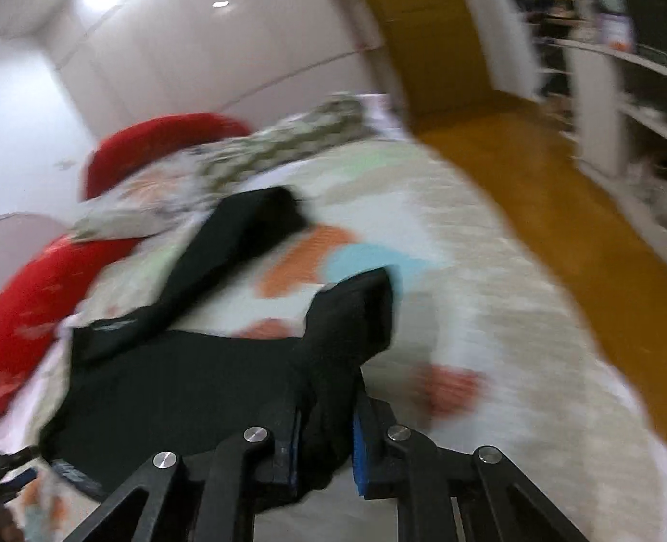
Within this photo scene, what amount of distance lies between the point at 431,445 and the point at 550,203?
4.668 feet

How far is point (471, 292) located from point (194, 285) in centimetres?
29.0

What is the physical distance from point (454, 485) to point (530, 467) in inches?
3.83

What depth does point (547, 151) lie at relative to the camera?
4.494 feet

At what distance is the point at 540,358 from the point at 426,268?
0.12 meters

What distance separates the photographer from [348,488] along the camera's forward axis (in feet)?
0.44

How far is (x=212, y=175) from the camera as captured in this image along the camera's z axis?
63.2cm

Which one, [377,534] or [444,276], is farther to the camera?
[444,276]

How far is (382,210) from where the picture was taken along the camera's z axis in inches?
12.51

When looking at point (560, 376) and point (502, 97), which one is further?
point (502, 97)

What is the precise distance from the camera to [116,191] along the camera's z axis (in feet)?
2.13

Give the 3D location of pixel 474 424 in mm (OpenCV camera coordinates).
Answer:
(82, 84, 138)

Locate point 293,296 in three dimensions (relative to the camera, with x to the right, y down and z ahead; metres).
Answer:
(-0.037, 0.024, 0.275)

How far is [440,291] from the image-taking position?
216 mm

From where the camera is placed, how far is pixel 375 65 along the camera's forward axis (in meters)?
2.06

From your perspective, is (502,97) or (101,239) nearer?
(101,239)

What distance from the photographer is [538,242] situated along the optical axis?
93.1 centimetres
